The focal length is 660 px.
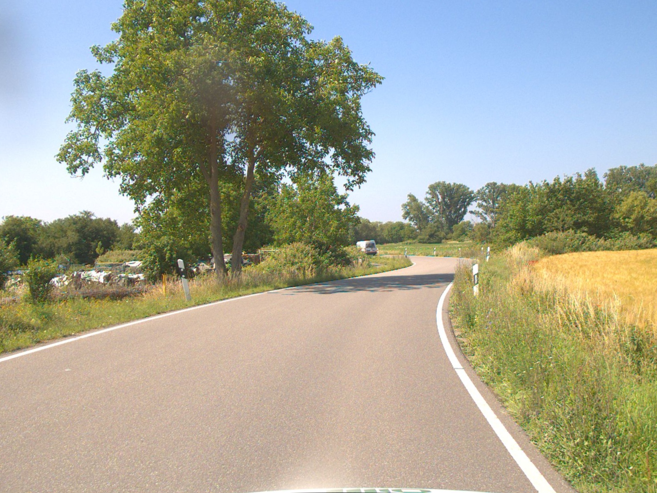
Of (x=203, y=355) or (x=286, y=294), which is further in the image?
(x=286, y=294)

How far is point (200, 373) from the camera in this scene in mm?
7707

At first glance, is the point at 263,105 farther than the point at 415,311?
Yes

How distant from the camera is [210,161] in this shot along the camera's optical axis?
2750 centimetres

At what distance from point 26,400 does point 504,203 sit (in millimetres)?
61516

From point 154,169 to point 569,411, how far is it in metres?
23.5

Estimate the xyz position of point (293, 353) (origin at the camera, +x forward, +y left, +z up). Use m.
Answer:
(9.26, 0.49, -1.42)

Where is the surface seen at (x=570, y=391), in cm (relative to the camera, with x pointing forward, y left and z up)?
(508, -187, -106)

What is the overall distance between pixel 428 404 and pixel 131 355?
14.1 feet

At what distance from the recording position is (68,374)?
751cm

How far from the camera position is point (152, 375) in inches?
296

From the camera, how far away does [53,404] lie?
6129mm

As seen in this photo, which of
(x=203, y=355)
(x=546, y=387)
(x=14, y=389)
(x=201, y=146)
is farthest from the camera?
(x=201, y=146)

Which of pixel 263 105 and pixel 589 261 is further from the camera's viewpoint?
pixel 589 261

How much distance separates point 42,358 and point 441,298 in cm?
1182

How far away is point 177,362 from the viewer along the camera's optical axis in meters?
8.46

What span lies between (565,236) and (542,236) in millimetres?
1797

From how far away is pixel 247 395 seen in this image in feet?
22.3

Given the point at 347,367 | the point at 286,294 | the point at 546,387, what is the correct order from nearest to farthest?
the point at 546,387
the point at 347,367
the point at 286,294

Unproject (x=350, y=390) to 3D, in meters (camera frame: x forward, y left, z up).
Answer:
(7.02, -0.23, -1.45)

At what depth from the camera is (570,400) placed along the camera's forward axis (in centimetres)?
502

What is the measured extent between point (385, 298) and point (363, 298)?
2.05 feet

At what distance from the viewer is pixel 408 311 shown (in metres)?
15.1
